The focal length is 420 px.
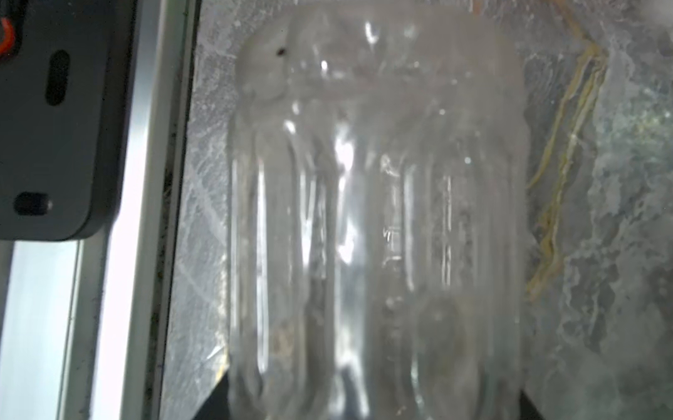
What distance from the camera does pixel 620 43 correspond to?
0.391 feet

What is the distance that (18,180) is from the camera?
12.6 centimetres

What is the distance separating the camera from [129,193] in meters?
0.130

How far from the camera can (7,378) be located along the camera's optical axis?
0.446 ft

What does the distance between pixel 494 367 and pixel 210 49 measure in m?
0.115

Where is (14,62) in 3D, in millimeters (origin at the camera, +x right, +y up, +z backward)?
(-95, 42, -127)

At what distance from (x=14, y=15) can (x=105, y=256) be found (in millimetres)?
73

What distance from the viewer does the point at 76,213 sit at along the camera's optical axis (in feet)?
0.410

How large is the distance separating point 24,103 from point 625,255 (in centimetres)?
18.0

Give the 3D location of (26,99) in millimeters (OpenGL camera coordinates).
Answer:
(-90, 31, -126)

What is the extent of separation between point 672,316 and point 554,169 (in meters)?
0.050

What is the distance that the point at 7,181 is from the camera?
127 millimetres

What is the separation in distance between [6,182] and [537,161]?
154mm

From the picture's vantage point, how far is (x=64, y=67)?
0.127 m

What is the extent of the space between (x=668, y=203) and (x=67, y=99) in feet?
0.586

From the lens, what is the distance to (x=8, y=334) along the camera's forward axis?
13.6 cm

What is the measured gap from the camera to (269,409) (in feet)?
0.247

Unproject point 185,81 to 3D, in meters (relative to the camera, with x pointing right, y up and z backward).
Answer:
(-0.048, 0.039, -0.133)
